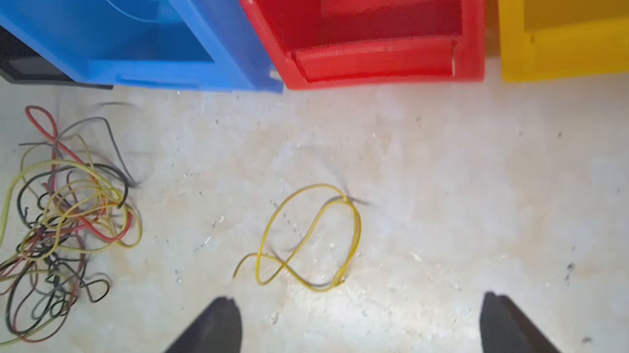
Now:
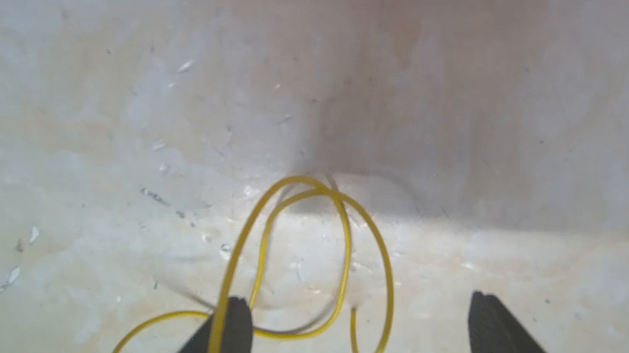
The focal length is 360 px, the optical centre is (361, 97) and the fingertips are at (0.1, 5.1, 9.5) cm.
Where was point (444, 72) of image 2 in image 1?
[402, 156]
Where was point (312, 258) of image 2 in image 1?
[338, 245]
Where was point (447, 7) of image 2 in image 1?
[403, 128]
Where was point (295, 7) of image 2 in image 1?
[342, 125]
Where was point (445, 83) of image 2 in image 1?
[402, 161]
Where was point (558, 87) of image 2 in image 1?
[453, 166]
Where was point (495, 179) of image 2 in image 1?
[427, 210]
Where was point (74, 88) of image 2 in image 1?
[254, 152]
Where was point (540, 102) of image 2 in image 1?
[445, 173]
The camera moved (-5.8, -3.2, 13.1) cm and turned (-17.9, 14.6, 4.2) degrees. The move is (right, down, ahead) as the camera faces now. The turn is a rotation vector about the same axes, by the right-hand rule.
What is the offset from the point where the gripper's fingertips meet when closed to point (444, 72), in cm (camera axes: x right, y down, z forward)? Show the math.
Same point in image 1: (402, 156)
Lens distortion: small
Corrected for the turn = (402, 156) rotated by (17.9, -14.6, -4.2) degrees = (309, 42)
Parallax in x = 309 - 444 = -135 px
Pixels from centre = 309 - 361 = -52 px
Depth = (focal length * move right - pixels from centre * move ahead) / parallax = (360 * (-5.8) - (-52) * 13.1) / (-135) = (-2088 - (-681.2)) / (-135) = -1406.8 / (-135) = 10.4 cm
Right of the camera = (x - centre x) * depth / focal length = (444 - 361) * 10.4 / 360 = 2.4 cm
Down from the camera = (y - centre y) * depth / focal length = (72 - 97) * 10.4 / 360 = -0.7 cm
Offset = (right, down, depth) - fingertips = (2.4, -0.7, 10.4) - (0.1, 5.1, 9.5) = (2.3, -5.8, 0.9) cm
Would closing now pinch that exact spot? no
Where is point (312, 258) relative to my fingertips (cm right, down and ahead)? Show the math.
Same point in image 1: (338, 245)
Lens distortion: small
Corrected for the turn = (338, 245) rotated by (17.9, -14.6, -4.2) degrees = (254, 133)
Parallax in y = 133 - 258 = -125 px
Pixels from centre = 133 - 97 = 36 px
Depth = (focal length * move down - pixels from centre * move ahead) / parallax = (360 * (-3.2) - 36 * 13.1) / (-125) = (-1152 - 471.6) / (-125) = -1623.6 / (-125) = 13.0 cm
Right of the camera: about -1.8 cm
Down from the camera: about 5.4 cm
Offset = (right, down, depth) - fingertips = (-1.8, 5.4, 13.0) - (0.1, 5.1, 9.5) = (-1.9, 0.3, 3.5) cm
Would closing now pinch that exact spot? no
